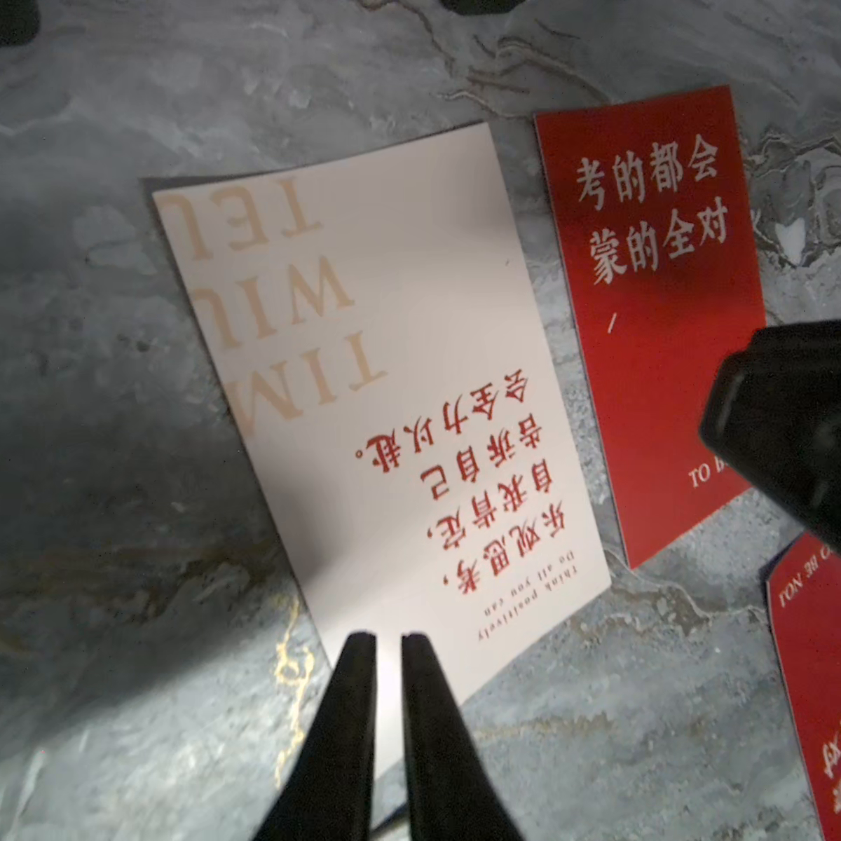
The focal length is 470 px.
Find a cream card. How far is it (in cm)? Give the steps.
Pixel: (354, 275)
Edge pixels: (321, 165), (500, 668)
Size in pixels = sqrt((500 - 321)**2 + (668 - 165)**2) = 534 px
True size ~ 14.3 cm
Distance from the camera = focal length * true size / size in pixels = 470 * 14.3 / 534 = 12.6 cm
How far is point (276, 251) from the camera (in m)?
0.115
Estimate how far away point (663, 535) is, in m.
0.169
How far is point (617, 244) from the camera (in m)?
0.159
